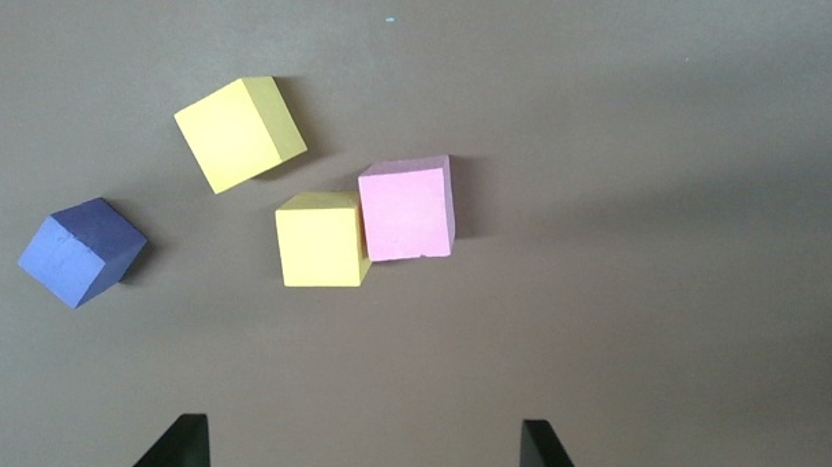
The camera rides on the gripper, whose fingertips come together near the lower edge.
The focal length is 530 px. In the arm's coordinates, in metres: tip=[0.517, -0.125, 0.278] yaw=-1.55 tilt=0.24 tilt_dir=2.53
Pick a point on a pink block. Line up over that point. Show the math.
Pink block: pixel (409, 213)
Spot straight below the gripper: (429, 245)
Error right in the image ≈ -0.014 m
Error up in the image ≈ 0.023 m
Image right, in the arm's axes = (cos(yaw), sin(yaw)) = (cos(-1.55), sin(-1.55)) = (0.021, -1.000)
Image up, in the arm's axes = (-sin(yaw), cos(yaw)) = (1.000, 0.021)
Move = error right · image right + error up · image up = -0.014 · (0.021, -1.000) + 0.023 · (1.000, 0.021) = (0.023, 0.014) m
Target = tip + move = (0.517, -0.125) + (0.023, 0.014) = (0.540, -0.111) m
Length of the move = √(0.023² + 0.014²) = 0.027 m
Lined up before moving (within 0.02 m)? 0.027 ≥ 0.02, so no
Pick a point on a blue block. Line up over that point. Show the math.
Blue block: pixel (86, 246)
Spot straight below the gripper: (429, 245)
Error right in the image ≈ -0.275 m
Error up in the image ≈ -0.007 m
Image right, in the arm's axes = (cos(yaw), sin(yaw)) = (cos(-1.55), sin(-1.55)) = (0.021, -1.000)
Image up, in the arm's axes = (-sin(yaw), cos(yaw)) = (1.000, 0.021)
Move = error right · image right + error up · image up = -0.275 · (0.021, -1.000) + (-0.007) · (1.000, 0.021) = (-0.013, 0.275) m
Target = tip + move = (0.517, -0.125) + (-0.013, 0.275) = (0.504, 0.150) m
Length of the move = √((-0.013)² + 0.275²) = 0.275 m
Lined up before moving (within 0.02 m)? 0.275 ≥ 0.02, so no
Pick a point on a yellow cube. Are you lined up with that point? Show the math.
Yellow cube: pixel (241, 131)
Spot straight below the gripper: (429, 245)
Error right in the image ≈ -0.131 m
Error up in the image ≈ 0.082 m
Image right, in the arm's axes = (cos(yaw), sin(yaw)) = (cos(-1.55), sin(-1.55)) = (0.021, -1.000)
Image up, in the arm's axes = (-sin(yaw), cos(yaw)) = (1.000, 0.021)
Move = error right · image right + error up · image up = -0.131 · (0.021, -1.000) + 0.082 · (1.000, 0.021) = (0.079, 0.133) m
Target = tip + move = (0.517, -0.125) + (0.079, 0.133) = (0.596, 0.008) m
Length of the move = √(0.079² + 0.133²) = 0.155 m
Lined up (within 0.02 m)? 0.155 ≥ 0.02, so no
